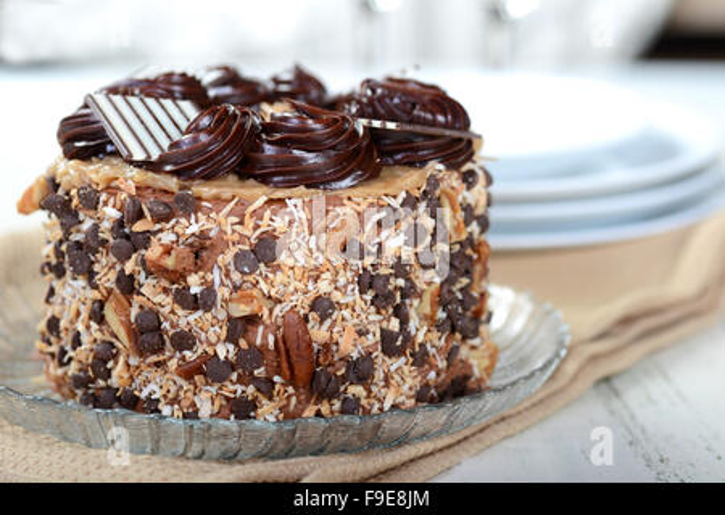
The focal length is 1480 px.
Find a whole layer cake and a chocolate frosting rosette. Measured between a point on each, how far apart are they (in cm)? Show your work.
Whole layer cake: pixel (266, 250), depth ≈ 50.0 cm
Chocolate frosting rosette: pixel (311, 150), depth ≈ 51.1 cm
Difference across the image ≈ 3.8 cm
Depth difference = 51.1 − 50.0 = 1.1 cm
Total distance = √(difference across the image² + depth difference²) = √(3.8² + 1.1²) = 4.0 cm
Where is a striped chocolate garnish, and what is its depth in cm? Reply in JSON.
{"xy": [142, 123], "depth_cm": 52.1}
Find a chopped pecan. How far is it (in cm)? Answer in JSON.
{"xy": [297, 350], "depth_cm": 50.9}
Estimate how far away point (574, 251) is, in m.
0.723
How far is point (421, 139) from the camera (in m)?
0.539
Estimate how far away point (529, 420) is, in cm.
55.2
